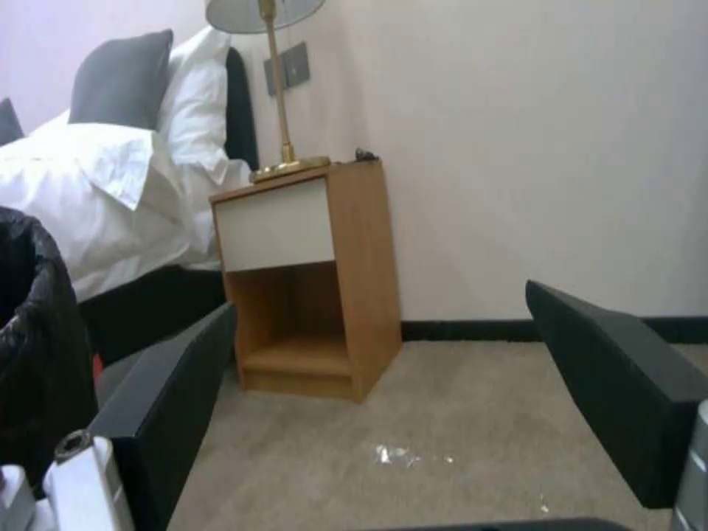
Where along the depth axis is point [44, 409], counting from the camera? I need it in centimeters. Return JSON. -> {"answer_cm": 31.2}
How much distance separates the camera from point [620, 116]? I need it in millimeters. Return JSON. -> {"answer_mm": 823}
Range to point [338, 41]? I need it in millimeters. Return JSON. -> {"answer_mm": 1111}
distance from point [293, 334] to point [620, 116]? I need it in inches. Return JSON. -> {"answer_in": 38.2}
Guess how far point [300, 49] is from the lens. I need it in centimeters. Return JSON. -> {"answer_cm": 117.7}
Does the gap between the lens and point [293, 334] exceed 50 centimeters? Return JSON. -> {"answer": true}
